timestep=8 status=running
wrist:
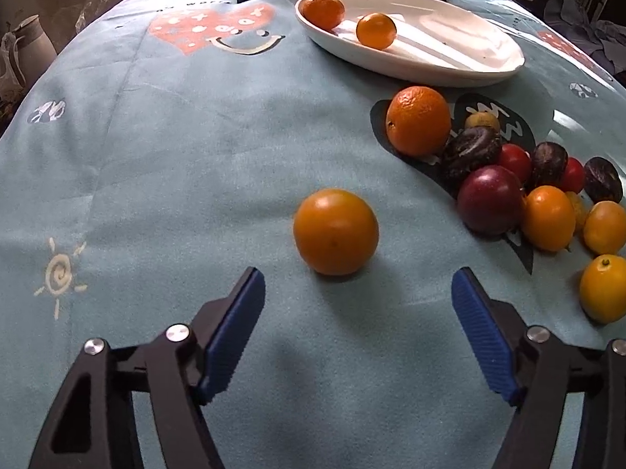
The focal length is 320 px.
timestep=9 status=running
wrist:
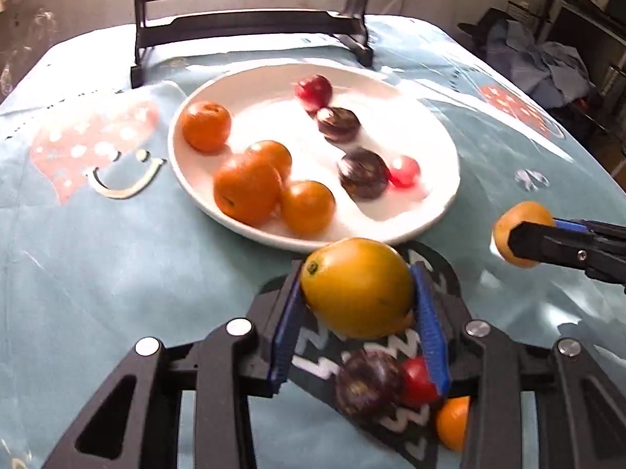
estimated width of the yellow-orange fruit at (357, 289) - 1.4 in
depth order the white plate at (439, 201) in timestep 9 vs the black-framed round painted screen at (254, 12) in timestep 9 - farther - The black-framed round painted screen
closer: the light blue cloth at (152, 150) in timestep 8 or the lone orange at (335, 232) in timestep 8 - The lone orange
